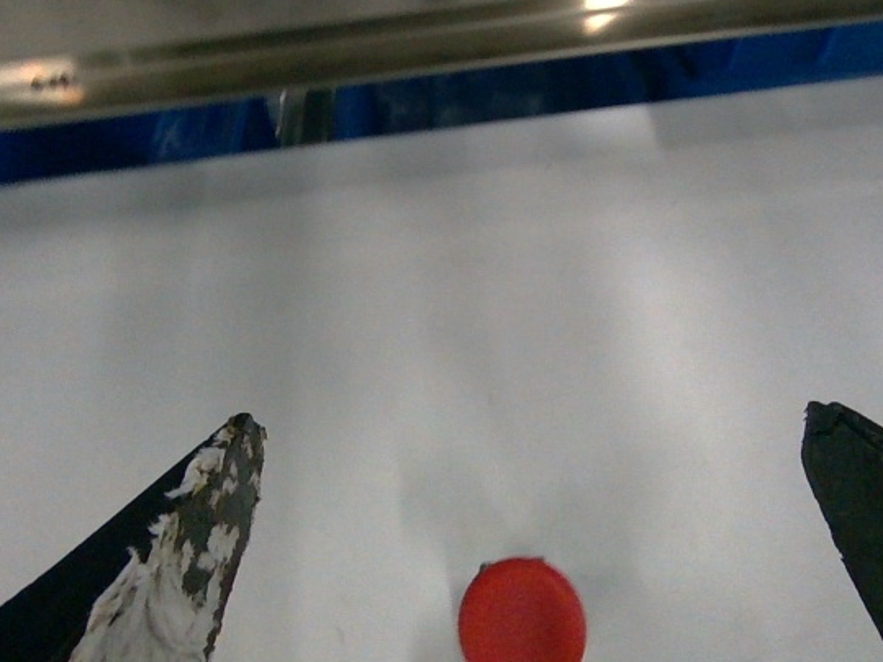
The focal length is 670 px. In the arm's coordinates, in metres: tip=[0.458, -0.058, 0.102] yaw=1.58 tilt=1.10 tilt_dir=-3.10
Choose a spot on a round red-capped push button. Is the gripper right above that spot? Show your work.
Round red-capped push button: at (520, 615)
Where the gripper would land: (537, 563)
Offset right in the image ≈ -0.005 m
Offset up in the image ≈ -0.014 m
Image right, in the arm's axes = (cos(yaw), sin(yaw)) = (cos(1.58), sin(1.58)) = (-0.009, 1.000)
Image up, in the arm's axes = (-sin(yaw), cos(yaw)) = (-1.000, -0.009)
Move = offset right × image right + offset up × image up = -0.005 × (-0.009, 1.000) + (-0.014) × (-1.000, -0.009) = (0.014, -0.005) m
New position = tip + move = (0.458, -0.058) + (0.014, -0.005) = (0.472, -0.063) m
Length of the move = √(0.014² + (-0.005)²) = 0.015 m
Lined up (within 0.02 m)? 0.015 < 0.02, so yes
